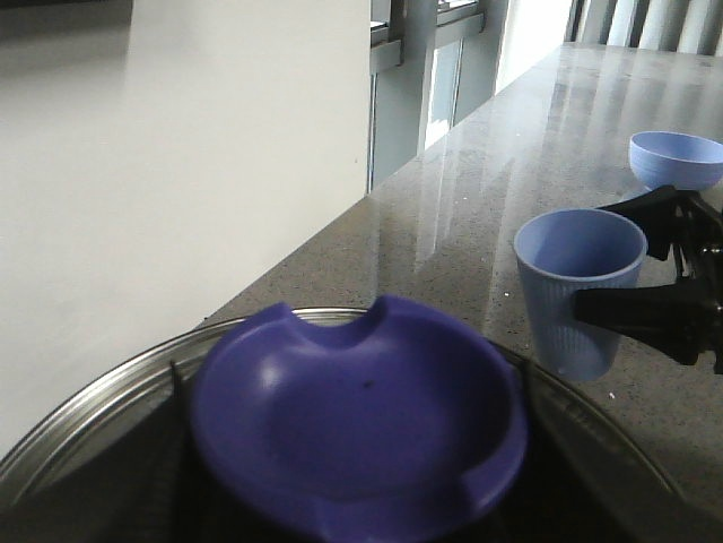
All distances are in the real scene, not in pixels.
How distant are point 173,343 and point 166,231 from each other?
309mm

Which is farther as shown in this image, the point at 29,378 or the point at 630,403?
the point at 630,403

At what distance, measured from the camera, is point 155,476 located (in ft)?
0.239

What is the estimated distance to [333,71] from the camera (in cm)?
66.3

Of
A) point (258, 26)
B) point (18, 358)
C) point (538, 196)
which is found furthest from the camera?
point (538, 196)

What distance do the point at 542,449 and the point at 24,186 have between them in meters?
0.367

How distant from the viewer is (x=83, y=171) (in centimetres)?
38.8

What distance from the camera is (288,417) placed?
95 millimetres

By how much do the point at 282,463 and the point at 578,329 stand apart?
12.70 inches

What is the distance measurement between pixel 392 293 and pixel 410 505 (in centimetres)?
53.8

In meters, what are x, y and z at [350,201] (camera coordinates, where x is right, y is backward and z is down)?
(-0.016, -0.808, -0.068)

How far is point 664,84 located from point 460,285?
1.335m

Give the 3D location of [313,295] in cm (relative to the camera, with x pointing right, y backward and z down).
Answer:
(-5.2, -59.6, 5.0)

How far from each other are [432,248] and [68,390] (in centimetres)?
43.0

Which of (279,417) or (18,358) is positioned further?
(18,358)

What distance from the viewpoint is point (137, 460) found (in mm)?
74

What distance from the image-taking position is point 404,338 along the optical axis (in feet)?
0.349

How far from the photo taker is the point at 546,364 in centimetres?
41.5

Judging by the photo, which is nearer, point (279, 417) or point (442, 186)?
point (279, 417)

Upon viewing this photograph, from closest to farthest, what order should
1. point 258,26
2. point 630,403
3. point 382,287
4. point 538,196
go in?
point 630,403 < point 258,26 < point 382,287 < point 538,196

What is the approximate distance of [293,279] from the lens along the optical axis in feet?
2.034

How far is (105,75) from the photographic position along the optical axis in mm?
388

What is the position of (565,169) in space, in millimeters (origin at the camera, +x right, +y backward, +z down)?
(350, -962, -137)
